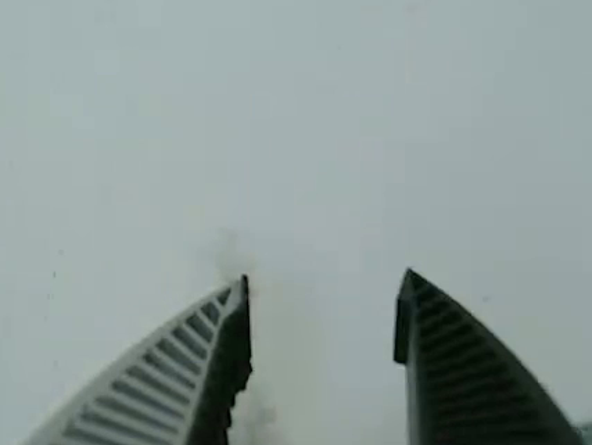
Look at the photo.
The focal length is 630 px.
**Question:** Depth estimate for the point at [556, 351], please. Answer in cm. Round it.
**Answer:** 44

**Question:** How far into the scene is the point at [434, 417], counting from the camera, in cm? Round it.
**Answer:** 9

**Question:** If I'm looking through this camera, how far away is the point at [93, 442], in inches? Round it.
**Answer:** 3

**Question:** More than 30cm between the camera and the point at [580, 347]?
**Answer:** yep

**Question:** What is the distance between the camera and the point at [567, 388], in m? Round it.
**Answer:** 0.45

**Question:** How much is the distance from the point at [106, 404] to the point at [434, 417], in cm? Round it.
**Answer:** 4

